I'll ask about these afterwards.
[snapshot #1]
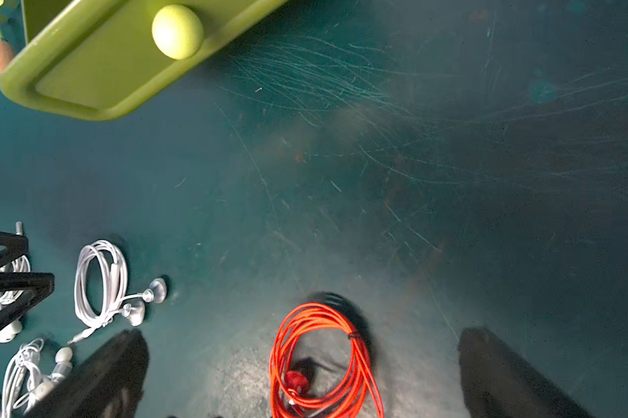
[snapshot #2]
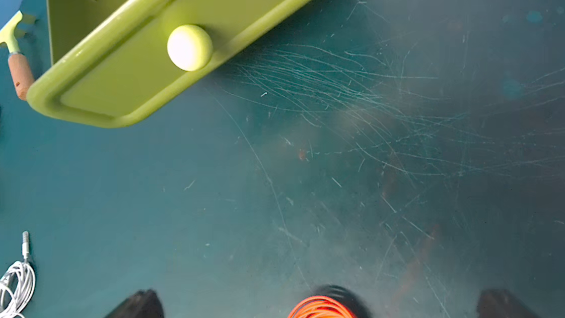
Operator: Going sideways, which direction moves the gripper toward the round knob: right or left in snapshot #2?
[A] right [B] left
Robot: [B]
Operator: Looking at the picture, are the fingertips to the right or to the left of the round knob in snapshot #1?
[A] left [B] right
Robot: [B]
